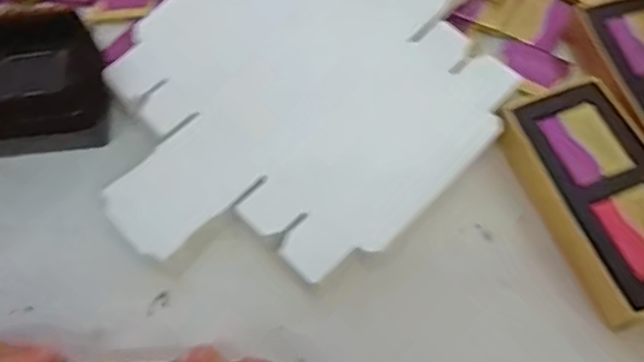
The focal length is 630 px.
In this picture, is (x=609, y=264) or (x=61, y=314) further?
(x=61, y=314)

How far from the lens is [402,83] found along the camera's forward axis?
0.347m

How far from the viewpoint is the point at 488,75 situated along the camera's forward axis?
34.3cm

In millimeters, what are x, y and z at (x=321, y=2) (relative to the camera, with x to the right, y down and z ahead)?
(0, -107, 367)

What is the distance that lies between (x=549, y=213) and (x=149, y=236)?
19.5cm

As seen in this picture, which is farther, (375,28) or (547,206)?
(375,28)

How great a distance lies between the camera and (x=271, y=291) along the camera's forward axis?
32.8 cm

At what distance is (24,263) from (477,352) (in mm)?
234

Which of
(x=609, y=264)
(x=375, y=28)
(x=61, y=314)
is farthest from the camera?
(x=375, y=28)

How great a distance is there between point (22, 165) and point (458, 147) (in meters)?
0.247

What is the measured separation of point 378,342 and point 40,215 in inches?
7.63

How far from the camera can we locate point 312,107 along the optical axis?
34.4 cm

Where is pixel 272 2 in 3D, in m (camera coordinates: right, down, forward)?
(-0.030, -0.107, 0.366)

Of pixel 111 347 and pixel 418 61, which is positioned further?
pixel 418 61

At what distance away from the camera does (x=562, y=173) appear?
31.5 cm

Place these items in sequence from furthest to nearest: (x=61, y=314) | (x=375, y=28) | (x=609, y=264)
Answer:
(x=375, y=28) → (x=61, y=314) → (x=609, y=264)

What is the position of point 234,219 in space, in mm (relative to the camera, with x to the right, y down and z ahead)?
(-47, 19, 338)

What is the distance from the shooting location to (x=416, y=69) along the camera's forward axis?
34.9cm

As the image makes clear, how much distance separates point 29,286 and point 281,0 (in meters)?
0.209

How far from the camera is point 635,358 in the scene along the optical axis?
0.304 meters

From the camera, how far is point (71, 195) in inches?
13.88

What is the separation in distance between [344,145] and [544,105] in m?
0.105

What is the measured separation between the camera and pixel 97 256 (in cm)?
33.6
